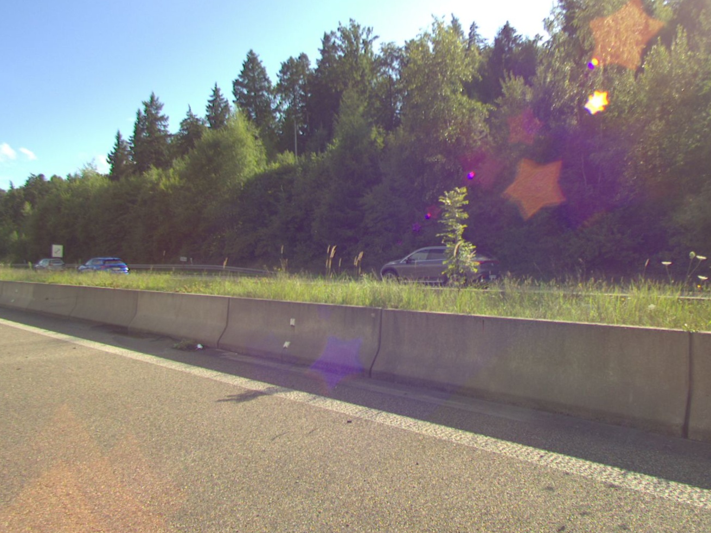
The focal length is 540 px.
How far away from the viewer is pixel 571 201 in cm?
2610

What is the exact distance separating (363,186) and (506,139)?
12.7 meters

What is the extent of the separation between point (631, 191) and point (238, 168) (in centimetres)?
3244

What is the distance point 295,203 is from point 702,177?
29722 millimetres

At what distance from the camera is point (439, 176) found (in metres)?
31.0

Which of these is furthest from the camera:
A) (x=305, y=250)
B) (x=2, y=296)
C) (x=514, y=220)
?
(x=305, y=250)

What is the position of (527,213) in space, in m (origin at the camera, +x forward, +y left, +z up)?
(27.59, -8.92, 2.67)

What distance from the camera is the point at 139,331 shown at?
11228 millimetres

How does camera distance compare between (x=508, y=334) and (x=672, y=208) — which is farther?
(x=672, y=208)

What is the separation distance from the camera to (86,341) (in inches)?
409

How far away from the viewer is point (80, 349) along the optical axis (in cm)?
954

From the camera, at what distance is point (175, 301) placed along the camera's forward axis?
10601mm

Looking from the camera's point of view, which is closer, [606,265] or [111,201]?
[606,265]

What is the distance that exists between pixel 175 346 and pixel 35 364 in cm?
215

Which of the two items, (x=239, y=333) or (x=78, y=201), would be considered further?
(x=78, y=201)

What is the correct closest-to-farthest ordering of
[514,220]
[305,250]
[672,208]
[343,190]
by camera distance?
[672,208]
[514,220]
[343,190]
[305,250]

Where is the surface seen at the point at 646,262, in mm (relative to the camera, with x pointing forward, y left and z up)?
(24511, -13432, 173)

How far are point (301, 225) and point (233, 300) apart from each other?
113ft

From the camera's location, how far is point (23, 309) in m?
16.6

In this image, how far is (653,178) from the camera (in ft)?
76.3

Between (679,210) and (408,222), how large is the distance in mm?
15190

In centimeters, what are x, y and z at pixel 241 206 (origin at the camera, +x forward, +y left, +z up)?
(4749, 991, 509)

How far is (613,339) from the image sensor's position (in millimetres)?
4891
